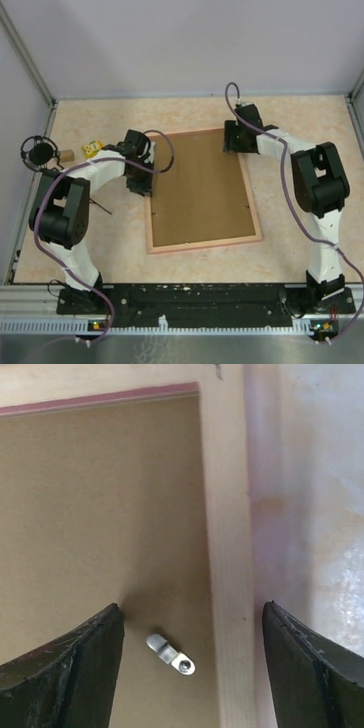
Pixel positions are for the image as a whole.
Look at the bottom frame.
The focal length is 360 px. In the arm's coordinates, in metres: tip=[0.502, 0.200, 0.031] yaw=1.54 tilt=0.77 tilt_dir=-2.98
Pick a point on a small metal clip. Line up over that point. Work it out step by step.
Small metal clip: pixel (170, 652)
Spot straight below the gripper: (196, 604)
Gap right in the image ≈ -0.012 m
Gap up in the image ≈ -0.022 m
Image right, in the arm's axes = (cos(yaw), sin(yaw)) = (cos(1.54), sin(1.54)) = (0.031, 1.000)
Image up, in the arm's axes = (-sin(yaw), cos(yaw)) = (-1.000, 0.031)
Move = gap right * image right + gap up * image up = -0.012 * (0.031, 1.000) + (-0.022) * (-1.000, 0.031) = (0.022, -0.013) m
New position = tip + move = (0.502, 0.200) + (0.022, -0.013) = (0.524, 0.187) m
Distance to move = sqrt(0.022^2 + (-0.013)^2) = 0.026 m
Lined up before the move (within 0.02 m)? 0.026 >= 0.02, so no
